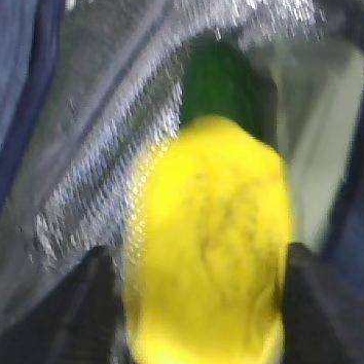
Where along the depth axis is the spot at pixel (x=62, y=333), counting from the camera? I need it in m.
The depth is 0.085 meters.

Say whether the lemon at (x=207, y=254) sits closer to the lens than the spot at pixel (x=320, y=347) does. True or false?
False.

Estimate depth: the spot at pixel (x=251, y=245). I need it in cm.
11.3 centimeters, roughly.

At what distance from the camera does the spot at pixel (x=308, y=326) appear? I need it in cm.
It's roughly 9.7 centimeters from the lens.

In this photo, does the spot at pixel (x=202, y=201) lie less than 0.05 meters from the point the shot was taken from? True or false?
False.

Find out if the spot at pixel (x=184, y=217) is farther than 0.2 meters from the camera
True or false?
False.

